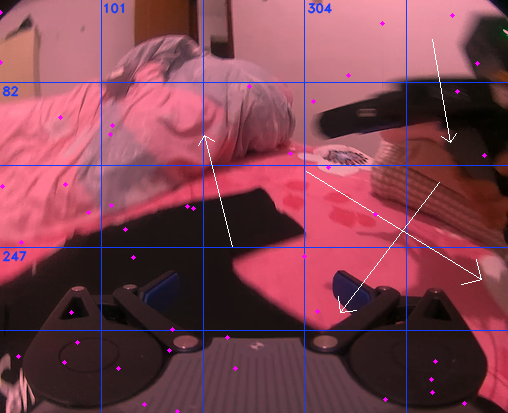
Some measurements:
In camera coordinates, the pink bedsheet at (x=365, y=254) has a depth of 255mm.
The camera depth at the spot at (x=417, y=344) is 51mm.
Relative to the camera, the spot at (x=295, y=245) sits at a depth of 283mm.
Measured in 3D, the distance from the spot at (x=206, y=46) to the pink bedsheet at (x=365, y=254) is 2944mm.
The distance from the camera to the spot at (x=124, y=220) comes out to 340mm.
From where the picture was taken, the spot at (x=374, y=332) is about 61mm away.
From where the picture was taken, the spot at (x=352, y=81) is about 1095mm away.
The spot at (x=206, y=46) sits 2231mm from the camera.
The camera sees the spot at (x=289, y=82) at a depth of 1389mm.
